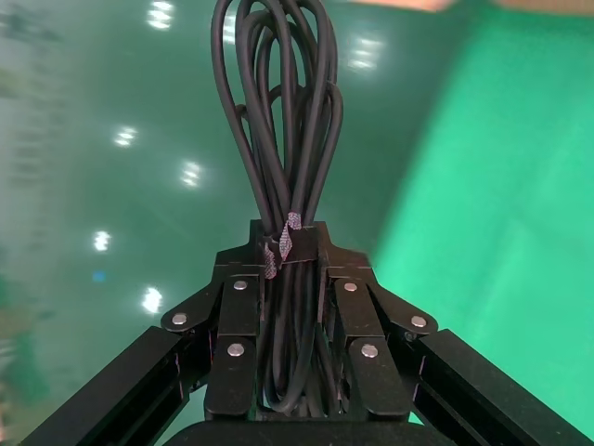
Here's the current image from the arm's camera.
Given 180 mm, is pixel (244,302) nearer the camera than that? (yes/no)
Yes
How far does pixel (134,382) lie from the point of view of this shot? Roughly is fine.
84 mm
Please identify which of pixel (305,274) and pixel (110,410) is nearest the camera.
Pixel (110,410)
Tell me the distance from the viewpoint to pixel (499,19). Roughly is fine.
402 mm
